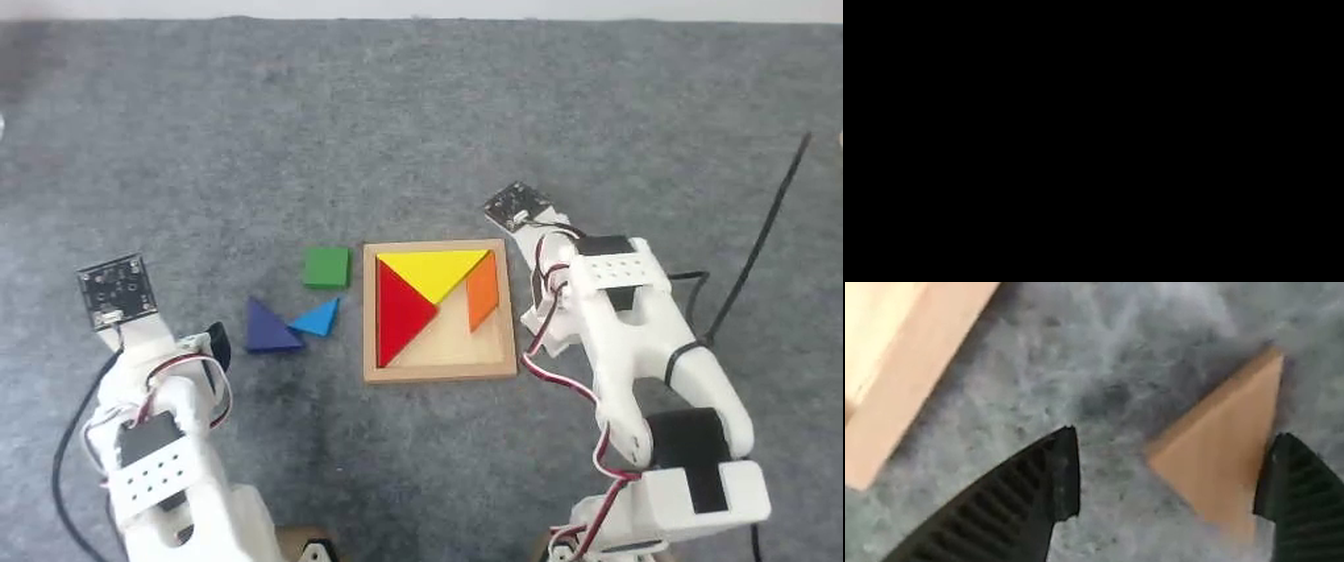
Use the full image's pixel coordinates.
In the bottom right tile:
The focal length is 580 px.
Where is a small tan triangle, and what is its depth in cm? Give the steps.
Pixel: (1221, 439)
Opposite edges: (1167, 429), (1266, 447)
Apparent span = sqrt((1266 - 1167)**2 + (447 - 429)**2) = 101 px
True span ~ 2.1 cm
Depth = focal length * true span / apparent span = 580 * 2.1 / 101 = 12.1 cm
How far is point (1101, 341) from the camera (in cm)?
11.9
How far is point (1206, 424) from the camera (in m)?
0.121
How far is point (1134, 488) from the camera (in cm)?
13.2
